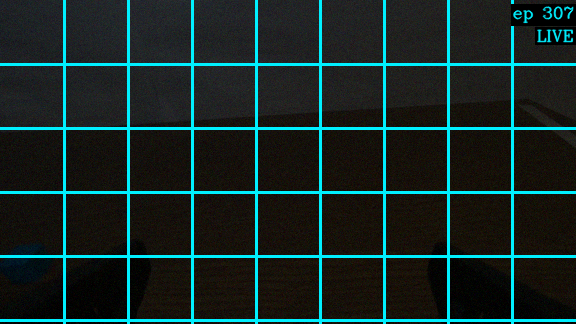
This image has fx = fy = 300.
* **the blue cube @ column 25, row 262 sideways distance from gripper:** 262 millimeters to the left
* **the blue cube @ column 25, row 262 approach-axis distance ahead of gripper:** 132 millimeters
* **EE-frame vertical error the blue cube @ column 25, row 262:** 149 millimeters down
